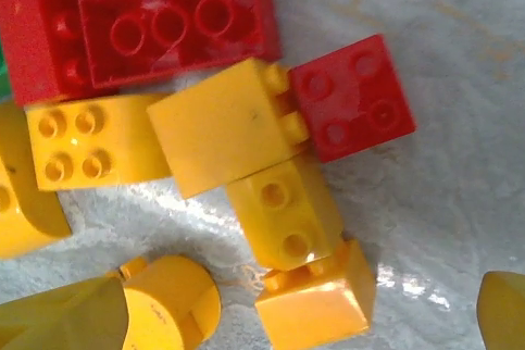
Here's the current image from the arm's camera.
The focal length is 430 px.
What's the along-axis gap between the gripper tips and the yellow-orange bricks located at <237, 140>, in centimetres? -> 4.4 centimetres
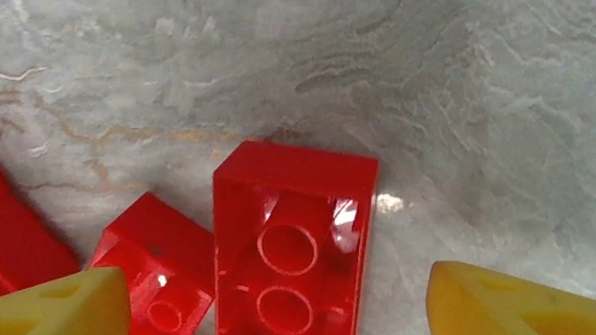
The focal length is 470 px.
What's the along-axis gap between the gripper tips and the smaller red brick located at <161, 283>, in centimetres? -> 1.5 centimetres
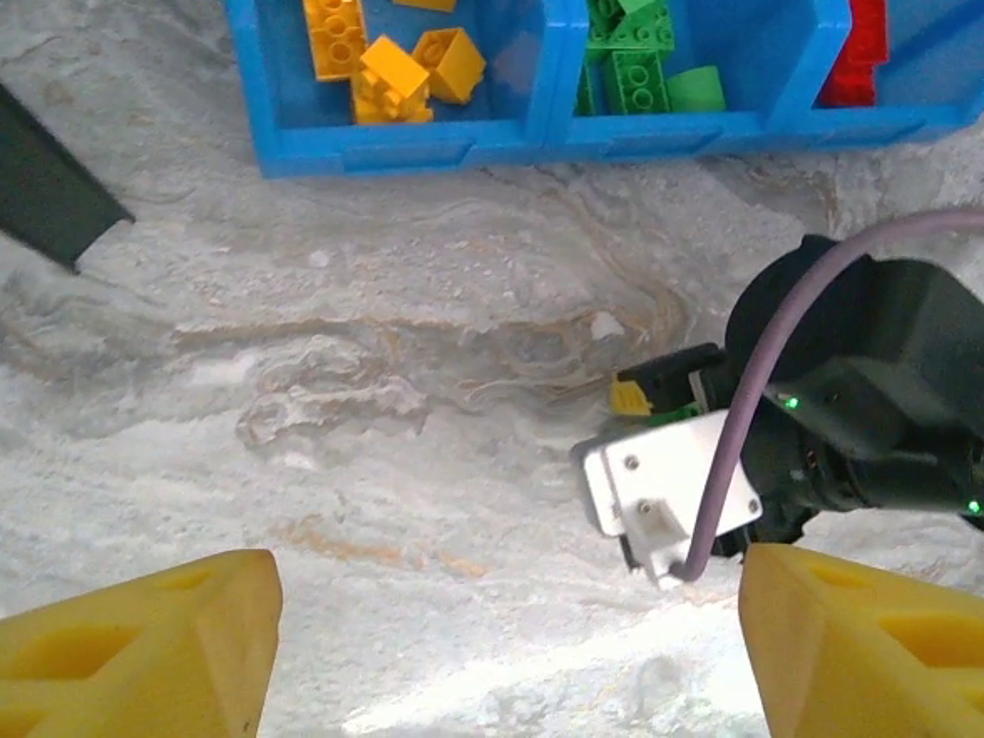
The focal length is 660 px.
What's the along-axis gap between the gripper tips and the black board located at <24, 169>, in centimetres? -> 19.2 centimetres
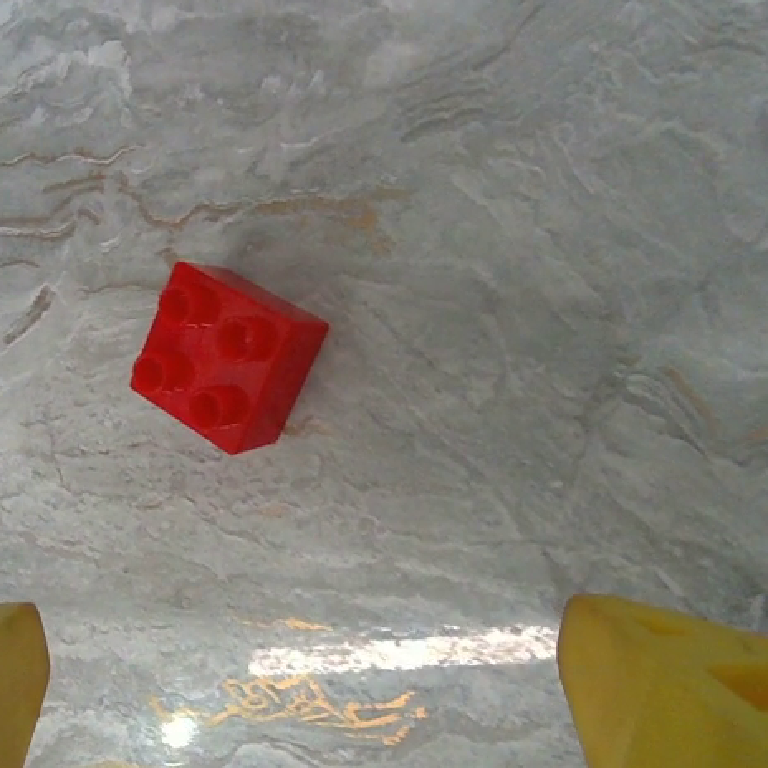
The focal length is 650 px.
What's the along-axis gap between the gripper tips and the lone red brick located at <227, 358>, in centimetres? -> 5.2 centimetres
